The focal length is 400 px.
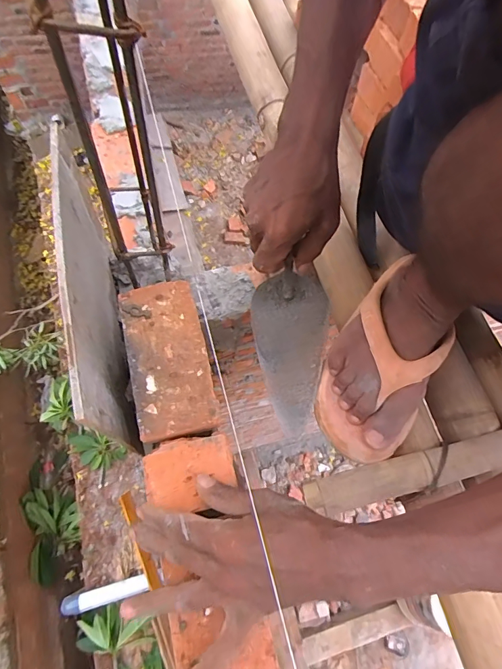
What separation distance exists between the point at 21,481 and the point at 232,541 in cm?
268.9

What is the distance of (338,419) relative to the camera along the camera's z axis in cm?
43.3

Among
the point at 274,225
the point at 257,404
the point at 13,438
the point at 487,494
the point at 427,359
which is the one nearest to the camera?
the point at 487,494

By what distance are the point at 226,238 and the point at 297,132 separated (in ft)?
8.01

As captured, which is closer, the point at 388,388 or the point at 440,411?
the point at 388,388

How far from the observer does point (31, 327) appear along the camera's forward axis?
102.22 inches

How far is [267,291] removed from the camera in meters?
0.45

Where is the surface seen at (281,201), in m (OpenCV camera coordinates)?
(0.028, -0.119, 0.360)

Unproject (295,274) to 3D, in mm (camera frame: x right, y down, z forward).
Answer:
(50, -67, 448)

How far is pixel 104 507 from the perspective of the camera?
2389 mm

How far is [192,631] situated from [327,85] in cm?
45.4

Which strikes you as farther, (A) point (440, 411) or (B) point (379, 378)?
(A) point (440, 411)

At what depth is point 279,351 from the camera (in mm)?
450

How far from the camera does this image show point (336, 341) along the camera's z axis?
445 mm

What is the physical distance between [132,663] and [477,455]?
2.54 metres

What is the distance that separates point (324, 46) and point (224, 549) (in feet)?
1.28

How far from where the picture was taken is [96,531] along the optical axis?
235.0cm

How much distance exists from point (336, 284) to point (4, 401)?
2.57 meters

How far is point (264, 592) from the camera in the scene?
297mm

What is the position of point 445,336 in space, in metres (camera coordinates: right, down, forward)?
(0.202, 0.002, 0.418)

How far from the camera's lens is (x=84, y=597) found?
213.5 centimetres

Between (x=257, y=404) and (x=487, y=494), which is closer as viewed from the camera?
(x=487, y=494)

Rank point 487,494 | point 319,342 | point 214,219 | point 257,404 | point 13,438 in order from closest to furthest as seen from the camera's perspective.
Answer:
point 487,494, point 319,342, point 257,404, point 13,438, point 214,219
